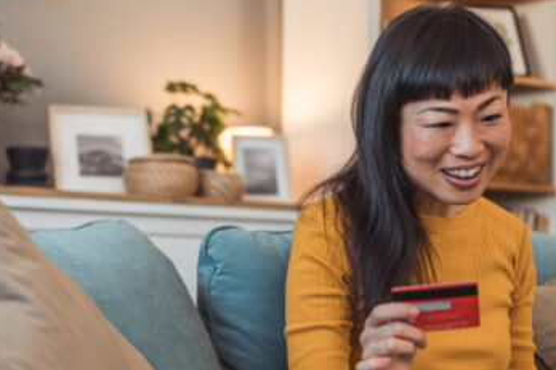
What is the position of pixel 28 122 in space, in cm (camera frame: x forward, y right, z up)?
(333, -74, 19)

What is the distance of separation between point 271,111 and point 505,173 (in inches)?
32.2

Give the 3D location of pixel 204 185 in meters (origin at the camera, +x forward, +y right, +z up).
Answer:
(3.25, -0.21, 0.00)

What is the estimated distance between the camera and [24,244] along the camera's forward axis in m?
1.02

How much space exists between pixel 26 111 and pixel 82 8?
1.28 ft

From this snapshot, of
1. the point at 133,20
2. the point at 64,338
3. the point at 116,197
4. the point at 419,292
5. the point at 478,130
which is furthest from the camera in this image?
the point at 133,20

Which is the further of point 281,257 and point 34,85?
point 34,85

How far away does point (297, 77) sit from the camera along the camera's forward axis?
375 cm

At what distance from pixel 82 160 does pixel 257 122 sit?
31.5 inches

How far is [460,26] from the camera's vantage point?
5.00ft

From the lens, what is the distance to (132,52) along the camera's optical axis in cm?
359

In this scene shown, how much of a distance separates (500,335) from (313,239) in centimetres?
29

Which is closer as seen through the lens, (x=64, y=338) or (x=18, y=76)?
(x=64, y=338)

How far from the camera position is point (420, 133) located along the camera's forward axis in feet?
4.91

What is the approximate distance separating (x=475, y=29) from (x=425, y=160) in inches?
7.4

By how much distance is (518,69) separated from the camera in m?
4.06

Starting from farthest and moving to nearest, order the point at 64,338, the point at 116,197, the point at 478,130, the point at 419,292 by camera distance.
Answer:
1. the point at 116,197
2. the point at 478,130
3. the point at 419,292
4. the point at 64,338

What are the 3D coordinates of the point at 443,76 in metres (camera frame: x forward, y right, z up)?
(1.49, 0.21, 0.14)

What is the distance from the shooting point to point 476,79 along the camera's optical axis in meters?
1.49

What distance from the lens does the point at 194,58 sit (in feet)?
12.2

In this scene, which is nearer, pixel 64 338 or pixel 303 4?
pixel 64 338

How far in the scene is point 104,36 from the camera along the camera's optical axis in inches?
139

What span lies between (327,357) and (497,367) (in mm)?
269
